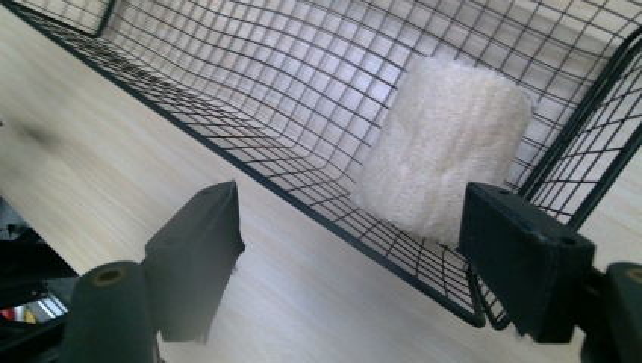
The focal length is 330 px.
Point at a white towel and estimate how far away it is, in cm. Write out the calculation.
Pixel: (456, 124)
Endpoints: (384, 121), (505, 177)
Size in the image = sqrt((505 - 384)^2 + (177 - 121)^2) = 133 px
True size ≈ 5.7 cm
Distance from the camera = focal length * true size / size in the image = 330 * 5.7 / 133 = 14.1 cm
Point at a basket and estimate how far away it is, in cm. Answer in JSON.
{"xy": [270, 74], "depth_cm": 23.8}
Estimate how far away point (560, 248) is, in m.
0.06
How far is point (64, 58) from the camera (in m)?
0.32
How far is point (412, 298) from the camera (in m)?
0.20
